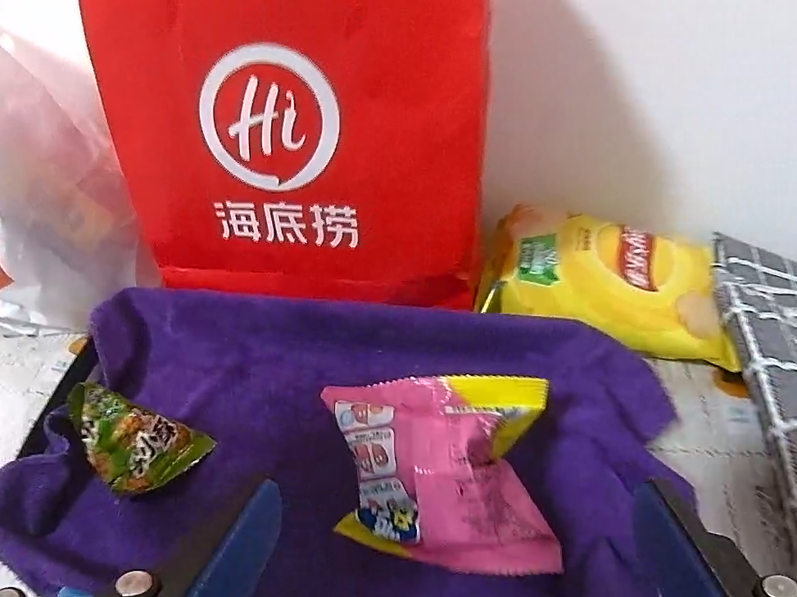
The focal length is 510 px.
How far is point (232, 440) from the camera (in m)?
0.271
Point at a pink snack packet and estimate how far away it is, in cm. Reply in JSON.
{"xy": [440, 496], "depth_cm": 20.3}
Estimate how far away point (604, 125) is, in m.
0.344
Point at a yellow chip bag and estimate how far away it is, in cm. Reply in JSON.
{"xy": [636, 286], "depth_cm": 32.5}
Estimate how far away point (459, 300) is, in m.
0.305
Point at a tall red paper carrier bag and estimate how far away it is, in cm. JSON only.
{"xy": [290, 60], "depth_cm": 20.6}
